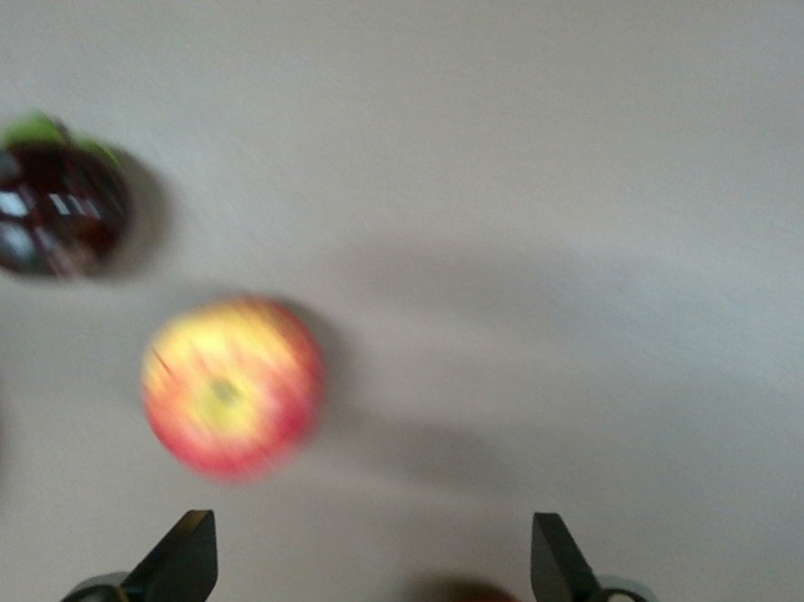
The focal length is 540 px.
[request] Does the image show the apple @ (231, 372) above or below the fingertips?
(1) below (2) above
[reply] (2)
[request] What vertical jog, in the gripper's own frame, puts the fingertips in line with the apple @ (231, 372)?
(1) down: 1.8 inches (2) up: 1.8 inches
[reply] (2)
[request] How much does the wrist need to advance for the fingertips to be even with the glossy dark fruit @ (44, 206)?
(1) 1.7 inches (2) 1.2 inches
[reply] (1)
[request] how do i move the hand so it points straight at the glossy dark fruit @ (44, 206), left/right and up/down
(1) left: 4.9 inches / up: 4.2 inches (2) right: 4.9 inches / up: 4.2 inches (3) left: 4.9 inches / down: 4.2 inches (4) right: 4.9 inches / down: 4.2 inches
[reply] (1)
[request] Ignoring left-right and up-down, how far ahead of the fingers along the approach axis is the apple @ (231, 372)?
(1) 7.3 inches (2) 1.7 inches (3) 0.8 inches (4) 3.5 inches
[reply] (2)
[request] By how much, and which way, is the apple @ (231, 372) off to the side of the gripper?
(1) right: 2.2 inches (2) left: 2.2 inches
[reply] (2)
